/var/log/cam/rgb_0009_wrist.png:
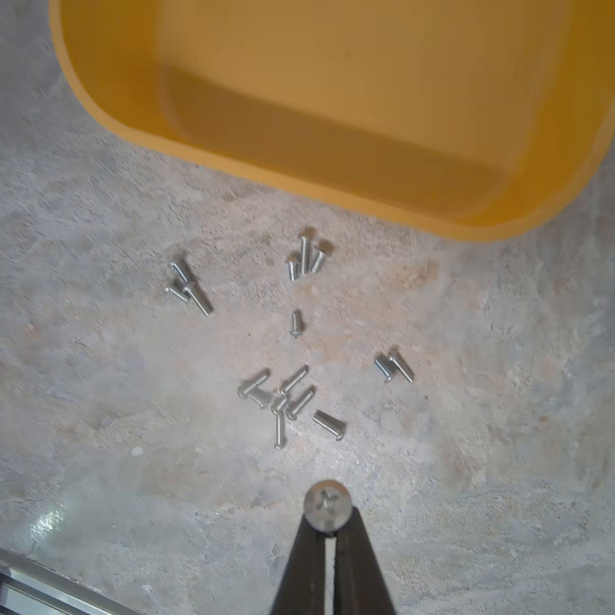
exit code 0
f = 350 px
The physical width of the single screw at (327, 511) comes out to 1.2 cm.
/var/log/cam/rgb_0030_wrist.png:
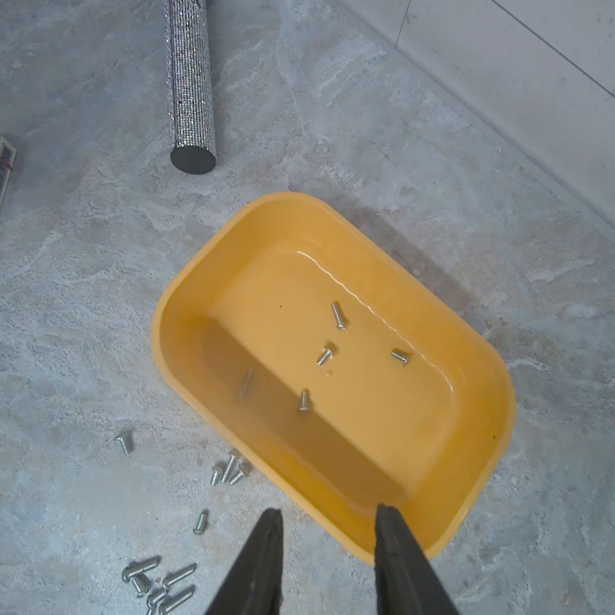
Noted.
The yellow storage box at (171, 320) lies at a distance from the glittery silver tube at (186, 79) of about 20.8 cm.
